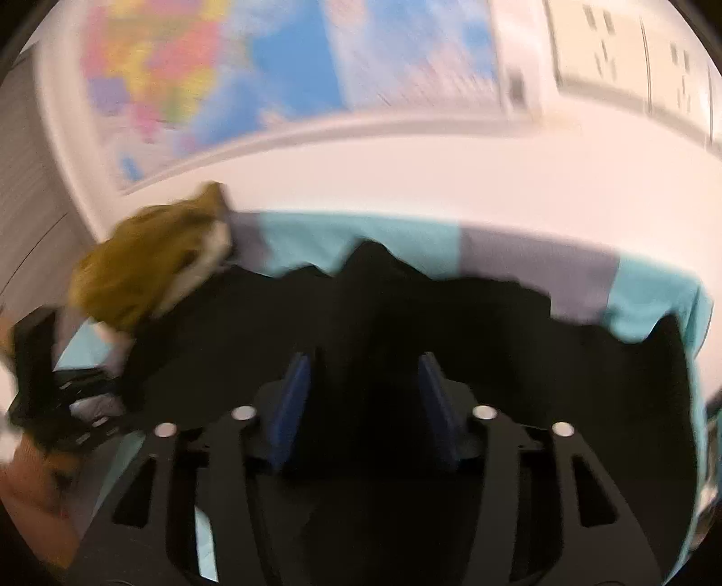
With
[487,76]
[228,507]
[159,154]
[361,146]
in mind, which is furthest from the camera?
[159,154]

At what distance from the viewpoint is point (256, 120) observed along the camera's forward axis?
25.4cm

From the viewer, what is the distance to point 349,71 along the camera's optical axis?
7.24 inches

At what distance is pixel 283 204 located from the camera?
1.090 ft

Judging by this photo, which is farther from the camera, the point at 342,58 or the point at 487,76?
the point at 342,58

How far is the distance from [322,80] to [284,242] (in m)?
0.21

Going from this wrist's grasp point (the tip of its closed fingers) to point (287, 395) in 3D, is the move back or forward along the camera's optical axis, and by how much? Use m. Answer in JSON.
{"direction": "back", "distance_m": 0.043}

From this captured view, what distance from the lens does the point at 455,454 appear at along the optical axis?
2.43 inches

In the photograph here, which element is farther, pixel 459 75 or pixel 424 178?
pixel 424 178

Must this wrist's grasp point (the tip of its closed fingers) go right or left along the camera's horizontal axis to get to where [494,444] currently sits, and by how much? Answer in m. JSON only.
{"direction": "right", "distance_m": 0.034}

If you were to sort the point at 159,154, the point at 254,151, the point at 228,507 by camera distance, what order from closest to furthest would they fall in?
the point at 228,507, the point at 254,151, the point at 159,154

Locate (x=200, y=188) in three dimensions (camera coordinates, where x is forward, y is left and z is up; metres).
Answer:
(0.379, 0.265, 0.175)

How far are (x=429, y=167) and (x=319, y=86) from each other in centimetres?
13.1

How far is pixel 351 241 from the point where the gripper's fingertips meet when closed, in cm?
19.3

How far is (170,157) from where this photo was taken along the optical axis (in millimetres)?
353

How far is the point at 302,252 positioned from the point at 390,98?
207mm

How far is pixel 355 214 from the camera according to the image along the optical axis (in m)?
0.29

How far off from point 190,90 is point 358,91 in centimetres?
25.2

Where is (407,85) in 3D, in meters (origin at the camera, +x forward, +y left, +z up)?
(0.178, -0.038, 0.171)

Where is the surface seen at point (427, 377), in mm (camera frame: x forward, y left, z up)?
(102, -26, -32)

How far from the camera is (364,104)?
20.4cm

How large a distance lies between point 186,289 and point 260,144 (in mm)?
192

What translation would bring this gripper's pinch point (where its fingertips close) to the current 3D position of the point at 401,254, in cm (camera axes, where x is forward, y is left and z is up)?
(14.9, -4.0, 7.7)

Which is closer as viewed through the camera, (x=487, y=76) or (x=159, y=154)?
(x=487, y=76)

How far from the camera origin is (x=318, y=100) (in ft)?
0.71

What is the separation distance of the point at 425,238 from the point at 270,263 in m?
0.22

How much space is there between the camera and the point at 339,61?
0.586ft
